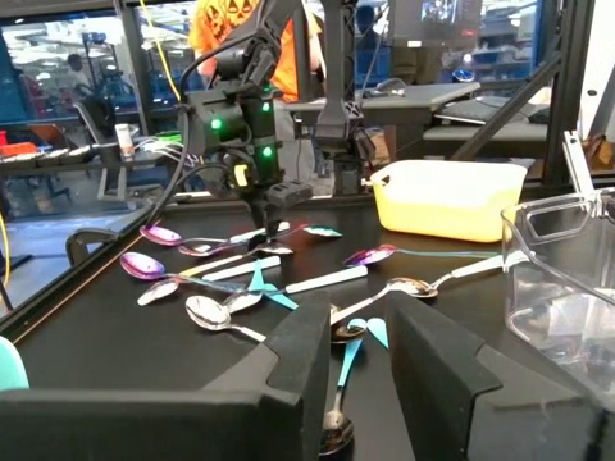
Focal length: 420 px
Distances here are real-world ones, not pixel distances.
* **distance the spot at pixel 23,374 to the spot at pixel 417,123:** 101 cm
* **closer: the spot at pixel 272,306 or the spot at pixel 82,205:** The spot at pixel 272,306
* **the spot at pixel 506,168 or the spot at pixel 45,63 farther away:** The spot at pixel 45,63
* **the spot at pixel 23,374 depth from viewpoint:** 20 cm
